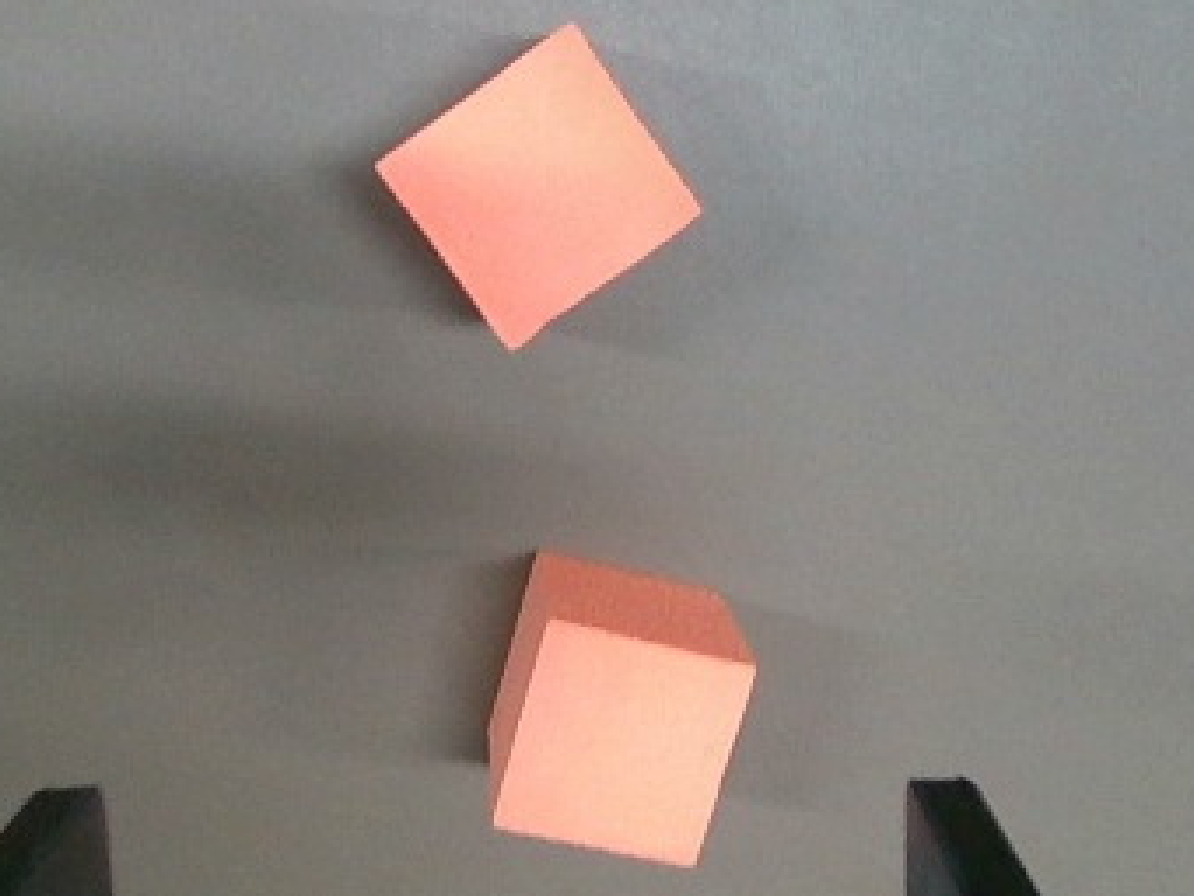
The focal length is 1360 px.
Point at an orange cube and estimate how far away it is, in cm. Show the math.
Position in the image: (628, 680)
Edges: (588, 846), (651, 576)
Span in pixels = sqrt((651 - 588)^2 + (846 - 576)^2) = 277 px
Actual span ≈ 8.0 cm
Distance = focal length * actual span / span in pixels = 1360 * 8.0 / 277 = 39.3 cm
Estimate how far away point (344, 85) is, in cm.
39.1
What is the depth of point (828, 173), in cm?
40.7
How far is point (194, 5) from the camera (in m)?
0.383
